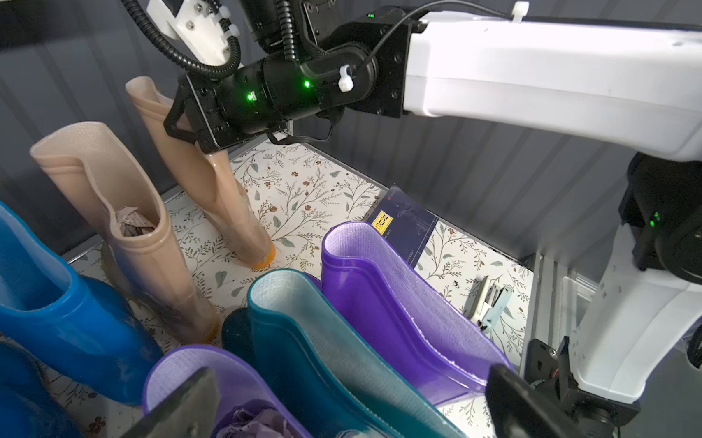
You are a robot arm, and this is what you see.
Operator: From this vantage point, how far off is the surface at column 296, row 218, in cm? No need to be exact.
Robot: 58 centimeters.
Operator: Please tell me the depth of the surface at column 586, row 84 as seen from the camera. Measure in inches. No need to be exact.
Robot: 6 inches.
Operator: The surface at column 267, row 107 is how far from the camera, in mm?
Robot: 251 millimeters.
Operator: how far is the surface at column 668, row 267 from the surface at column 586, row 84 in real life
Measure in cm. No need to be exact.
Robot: 13 centimeters.
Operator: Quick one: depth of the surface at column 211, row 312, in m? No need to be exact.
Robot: 0.39 meters.
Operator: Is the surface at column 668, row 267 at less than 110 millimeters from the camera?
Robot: No.
